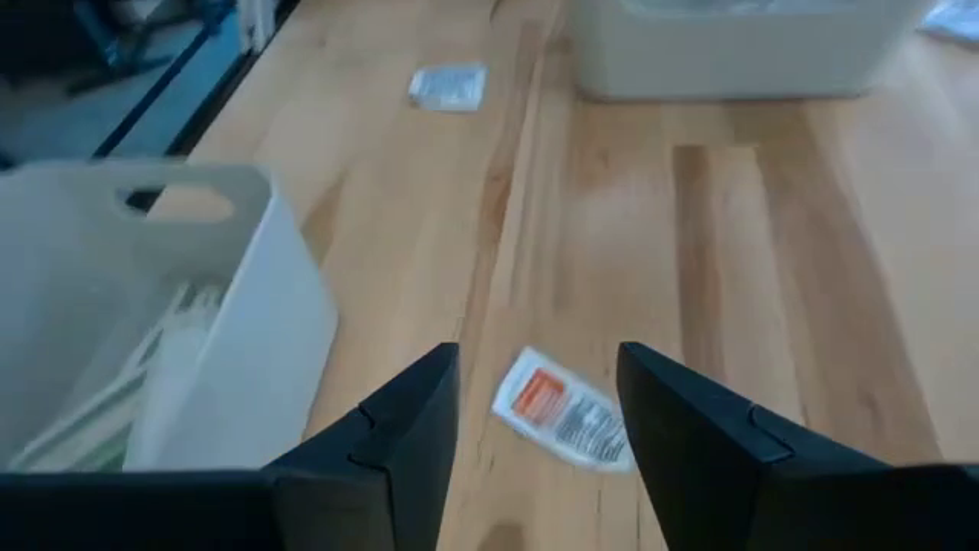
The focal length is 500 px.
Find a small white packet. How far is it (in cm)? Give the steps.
Position in the image: (559, 412)
Edge pixels: (550, 450), (591, 387)
Apparent span = sqrt((591 - 550)^2 + (450 - 387)^2) = 75 px
Real span ≈ 3.1 cm
Depth = focal length * real span / apparent span = 500 * 3.1 / 75 = 20.7 cm
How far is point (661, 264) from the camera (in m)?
0.237
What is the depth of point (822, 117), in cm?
27.9
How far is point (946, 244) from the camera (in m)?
0.224
